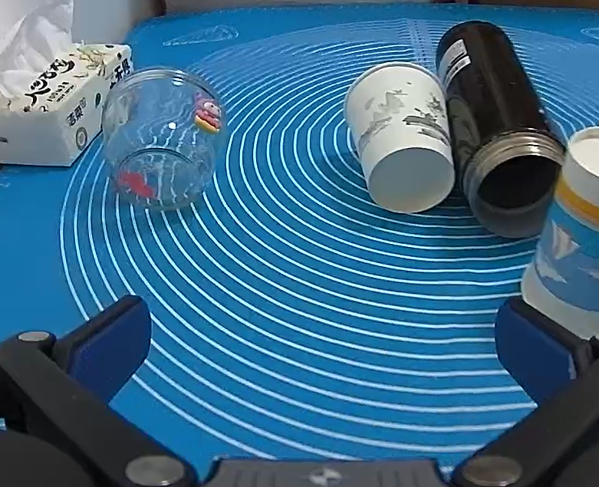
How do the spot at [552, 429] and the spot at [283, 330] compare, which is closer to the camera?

The spot at [552, 429], I think.

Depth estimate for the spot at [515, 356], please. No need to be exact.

That's 128 millimeters.

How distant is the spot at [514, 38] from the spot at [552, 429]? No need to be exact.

roughly 570 millimeters

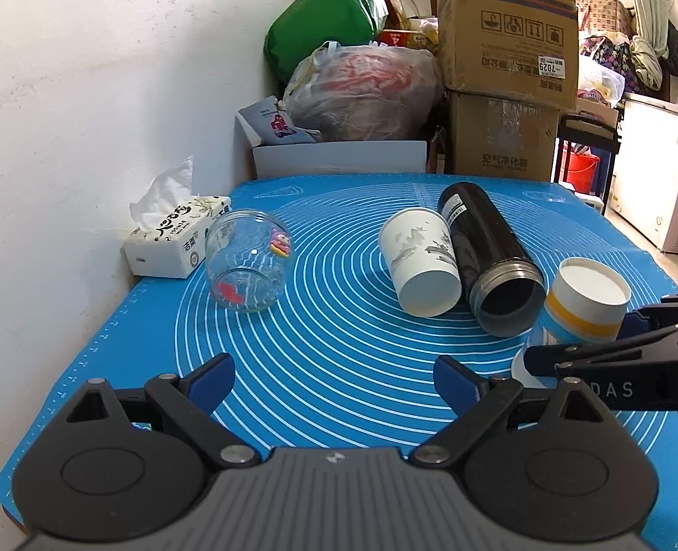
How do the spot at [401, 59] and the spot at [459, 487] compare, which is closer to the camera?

The spot at [459, 487], I think.

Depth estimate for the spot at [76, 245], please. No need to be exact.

That's 254 millimeters.

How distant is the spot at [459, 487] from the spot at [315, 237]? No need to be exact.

roughly 360 millimeters

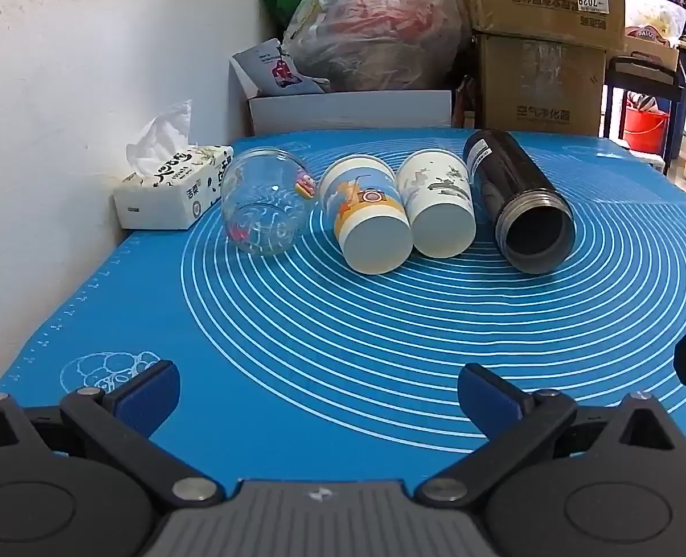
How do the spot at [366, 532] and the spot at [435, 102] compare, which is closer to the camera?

The spot at [366, 532], I think.

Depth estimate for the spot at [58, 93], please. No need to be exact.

That's 290 millimeters.

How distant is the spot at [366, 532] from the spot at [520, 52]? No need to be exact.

roughly 785 millimeters

